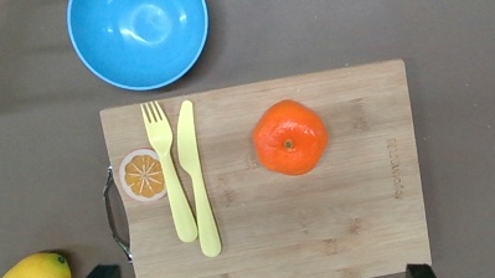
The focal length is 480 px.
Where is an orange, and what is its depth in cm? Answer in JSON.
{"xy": [289, 137], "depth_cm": 45.9}
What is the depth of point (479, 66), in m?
0.528
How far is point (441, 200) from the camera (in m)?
0.544
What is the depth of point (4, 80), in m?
0.514
